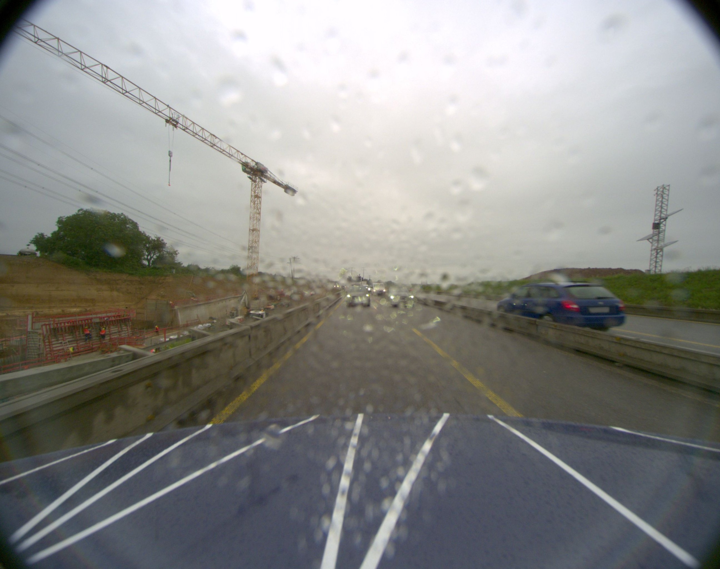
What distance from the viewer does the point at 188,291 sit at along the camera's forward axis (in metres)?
58.7

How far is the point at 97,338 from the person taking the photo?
3320 centimetres

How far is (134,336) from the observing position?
1417 inches

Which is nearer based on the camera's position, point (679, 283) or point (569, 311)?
point (569, 311)

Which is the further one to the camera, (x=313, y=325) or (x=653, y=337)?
(x=313, y=325)

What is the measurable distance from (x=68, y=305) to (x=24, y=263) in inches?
451

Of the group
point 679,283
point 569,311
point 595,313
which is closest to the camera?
point 595,313

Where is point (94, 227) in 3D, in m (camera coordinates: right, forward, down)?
(-58.93, 55.73, -13.19)

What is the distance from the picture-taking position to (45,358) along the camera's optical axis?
2601 centimetres

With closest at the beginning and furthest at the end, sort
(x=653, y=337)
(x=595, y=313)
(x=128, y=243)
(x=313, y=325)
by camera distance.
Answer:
(x=653, y=337)
(x=595, y=313)
(x=313, y=325)
(x=128, y=243)

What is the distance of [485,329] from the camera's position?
28.9 feet

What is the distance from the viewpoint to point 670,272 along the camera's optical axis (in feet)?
59.5

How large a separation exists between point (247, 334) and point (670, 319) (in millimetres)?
8170

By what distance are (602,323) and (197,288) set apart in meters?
74.3

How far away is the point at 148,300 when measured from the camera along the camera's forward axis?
48569 mm

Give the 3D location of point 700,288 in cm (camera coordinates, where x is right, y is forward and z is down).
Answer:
(2017, 1503, 7)

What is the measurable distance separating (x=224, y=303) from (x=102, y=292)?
2237 cm

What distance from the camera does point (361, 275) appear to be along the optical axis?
4785 cm

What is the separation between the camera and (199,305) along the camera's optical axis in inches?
2149

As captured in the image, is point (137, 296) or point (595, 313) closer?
point (595, 313)

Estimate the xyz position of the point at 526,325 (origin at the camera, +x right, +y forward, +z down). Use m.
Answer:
(4.69, 7.19, 1.08)

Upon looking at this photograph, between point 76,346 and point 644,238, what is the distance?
6691 centimetres

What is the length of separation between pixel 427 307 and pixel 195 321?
2004 inches
